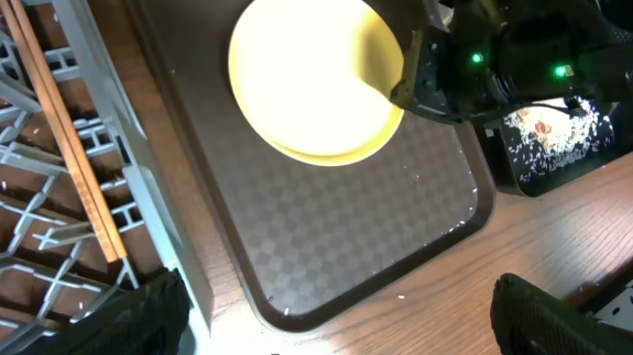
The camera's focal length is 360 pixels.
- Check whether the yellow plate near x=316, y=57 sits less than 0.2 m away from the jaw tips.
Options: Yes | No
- No
